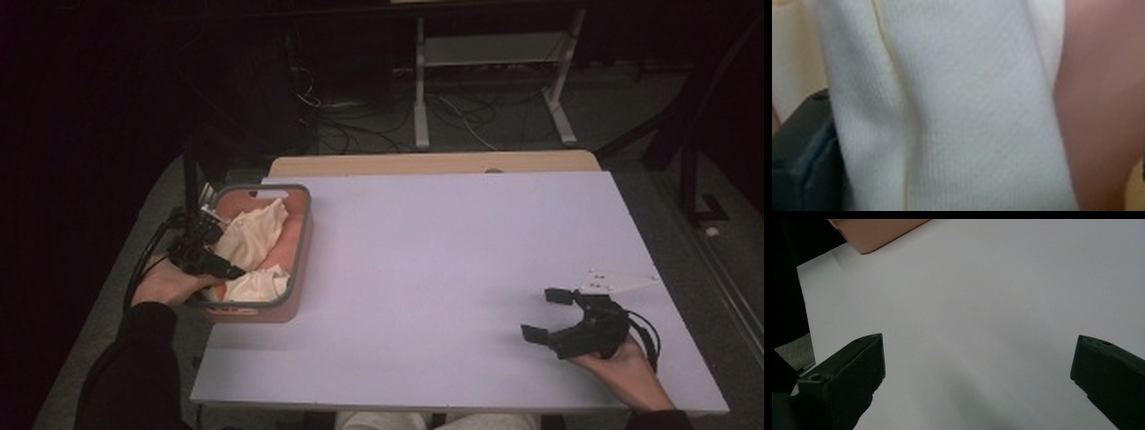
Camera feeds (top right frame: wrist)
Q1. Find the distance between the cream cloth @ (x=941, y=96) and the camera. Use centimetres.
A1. 6.2

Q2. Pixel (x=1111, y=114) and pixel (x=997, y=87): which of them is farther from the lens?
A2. pixel (x=1111, y=114)

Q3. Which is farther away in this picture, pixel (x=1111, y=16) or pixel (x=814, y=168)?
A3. pixel (x=1111, y=16)

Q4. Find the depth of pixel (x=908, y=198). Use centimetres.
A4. 6.5

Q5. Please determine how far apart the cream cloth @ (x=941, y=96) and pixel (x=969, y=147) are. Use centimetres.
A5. 0.8

